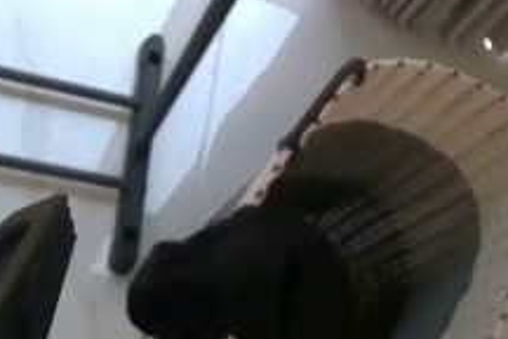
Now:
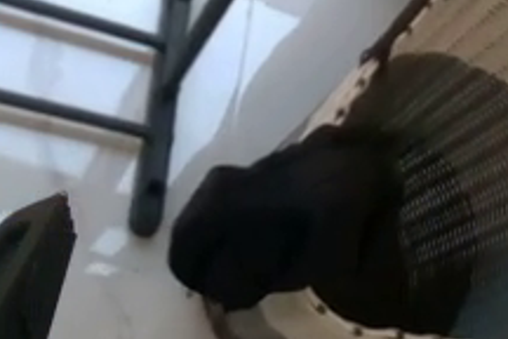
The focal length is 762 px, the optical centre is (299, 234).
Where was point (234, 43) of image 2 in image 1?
[202, 96]
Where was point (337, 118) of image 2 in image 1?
[256, 202]
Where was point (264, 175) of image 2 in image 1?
[194, 254]
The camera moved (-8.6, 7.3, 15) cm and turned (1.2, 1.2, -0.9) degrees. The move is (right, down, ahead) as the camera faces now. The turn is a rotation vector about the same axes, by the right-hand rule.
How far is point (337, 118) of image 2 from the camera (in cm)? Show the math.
In image 1: (256, 202)
Lens distortion: small
With the camera's turn undone = (256, 202) rotated by (-1.2, -1.2, 0.9) degrees = (240, 217)
Shift in y = 217 - 118 = 99 px
Pixels from centre = 217 - 234 = -17 px
Depth = (focal length * move down - pixels from centre * move ahead) / shift = (762 * 7.3 - (-17) * 15) / 99 = (5562.6 - (-255)) / 99 = 5817.6 / 99 = 58.8 cm
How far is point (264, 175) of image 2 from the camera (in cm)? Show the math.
In image 1: (194, 254)
Lens distortion: small
With the camera's turn undone = (194, 254) rotated by (-1.2, -1.2, 0.9) degrees = (177, 268)
Shift in y = 268 - 175 = 93 px
Pixels from centre = 268 - 234 = 34 px
Depth = (focal length * move down - pixels from centre * move ahead) / shift = (762 * 7.3 - 34 * 15) / 93 = (5562.6 - 510) / 93 = 5052.6 / 93 = 54.3 cm
